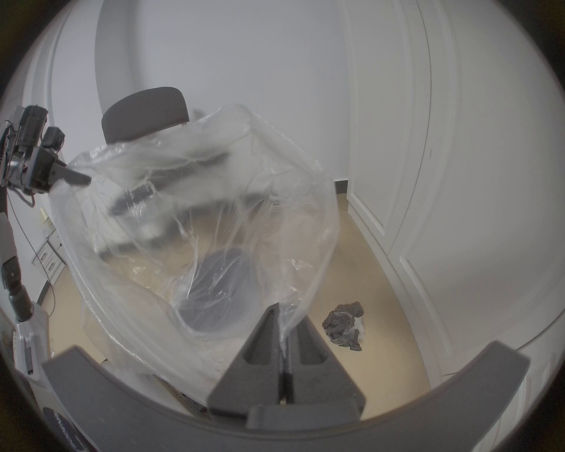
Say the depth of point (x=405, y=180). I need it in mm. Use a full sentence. The distance from the camera to point (x=405, y=180) is 316 millimeters.
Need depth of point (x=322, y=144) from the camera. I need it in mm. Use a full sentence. From where the picture was taken, point (x=322, y=144) is about 762 millimeters away.
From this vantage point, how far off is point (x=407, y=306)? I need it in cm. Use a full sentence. The distance from the camera to point (x=407, y=306) is 35.3 centimeters.
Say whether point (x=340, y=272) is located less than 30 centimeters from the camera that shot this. no
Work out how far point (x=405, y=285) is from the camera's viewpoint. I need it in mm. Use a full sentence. The depth of point (x=405, y=285) is 362 millimeters.
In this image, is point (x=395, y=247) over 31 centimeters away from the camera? yes
